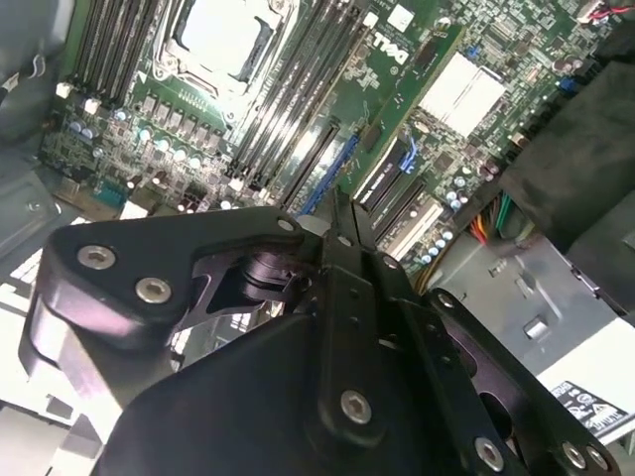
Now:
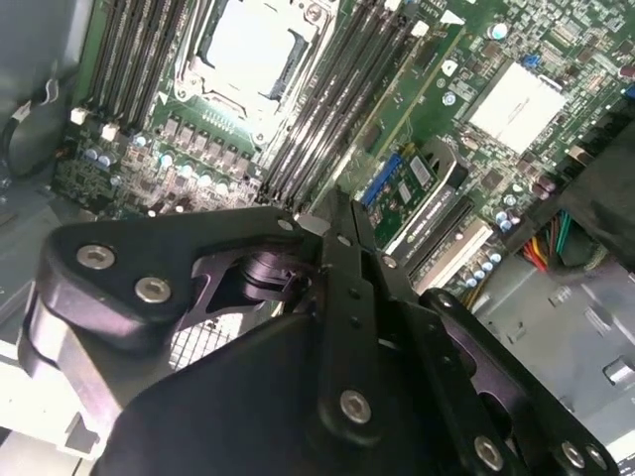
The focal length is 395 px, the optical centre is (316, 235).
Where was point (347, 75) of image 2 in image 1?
[308, 61]
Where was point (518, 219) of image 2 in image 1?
[466, 199]
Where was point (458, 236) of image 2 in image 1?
[413, 214]
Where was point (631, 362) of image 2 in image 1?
[545, 319]
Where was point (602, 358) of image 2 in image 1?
[524, 317]
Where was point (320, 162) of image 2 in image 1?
[286, 140]
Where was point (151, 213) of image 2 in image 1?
[130, 185]
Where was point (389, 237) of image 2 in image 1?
hidden
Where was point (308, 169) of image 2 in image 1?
[274, 146]
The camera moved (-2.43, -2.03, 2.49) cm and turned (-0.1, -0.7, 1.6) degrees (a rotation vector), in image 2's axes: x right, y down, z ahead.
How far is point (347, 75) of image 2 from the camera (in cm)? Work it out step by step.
In image 1: (308, 61)
Lens distortion: small
With the camera's turn undone = (308, 61) rotated by (0.1, 0.7, -1.6) degrees = (308, 60)
Disparity in x = 308 − 347 = -39 px
Pixels from centre = 308 − 316 = -8 px
Depth = (focal length × move right − pixels from centre × move ahead) / disparity = (395 × (-2.43) − (-8) × 2.49) / (-39) = (-959.85 − (-19.92)) / (-39) = -939.93 / (-39) = 24.1 cm
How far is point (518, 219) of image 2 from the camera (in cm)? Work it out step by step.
In image 1: (466, 199)
Lens distortion: small
With the camera's turn undone = (466, 199) rotated by (0.1, 0.7, -1.6) degrees = (470, 194)
Disparity in x = 470 − 518 = -48 px
Pixels from centre = 470 − 316 = 154 px
Depth = (focal length × move right − pixels from centre × move ahead) / disparity = (395 × (-2.43) − 154 × 2.49) / (-48) = (-959.85 − 383.46) / (-48) = -1343.31 / (-48) = 28.0 cm
